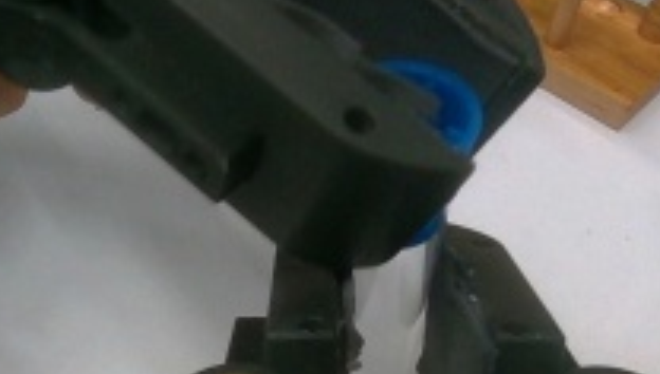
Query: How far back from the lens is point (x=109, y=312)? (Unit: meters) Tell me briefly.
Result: Point (x=109, y=312) lies at roughly 0.232 metres from the camera.
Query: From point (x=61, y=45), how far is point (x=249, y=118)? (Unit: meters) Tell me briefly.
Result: The distance of point (x=61, y=45) from point (x=249, y=118) is about 0.030 metres.
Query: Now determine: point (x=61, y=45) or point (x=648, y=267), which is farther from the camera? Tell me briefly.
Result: When point (x=61, y=45) and point (x=648, y=267) are compared by camera distance, the farther is point (x=648, y=267).
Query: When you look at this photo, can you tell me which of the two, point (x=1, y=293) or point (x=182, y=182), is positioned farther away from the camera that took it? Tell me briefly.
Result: Between point (x=1, y=293) and point (x=182, y=182), the object deeper in the scene is point (x=182, y=182).
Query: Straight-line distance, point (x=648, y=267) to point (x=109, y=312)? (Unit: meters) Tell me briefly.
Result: A straight line from point (x=648, y=267) to point (x=109, y=312) would be 0.193 metres long.
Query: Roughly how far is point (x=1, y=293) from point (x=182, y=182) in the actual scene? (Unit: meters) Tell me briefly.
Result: The direct distance between point (x=1, y=293) and point (x=182, y=182) works out to 0.077 metres.
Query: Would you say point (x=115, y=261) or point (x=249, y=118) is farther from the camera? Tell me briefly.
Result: Between point (x=115, y=261) and point (x=249, y=118), the one lying at greater depth is point (x=115, y=261).
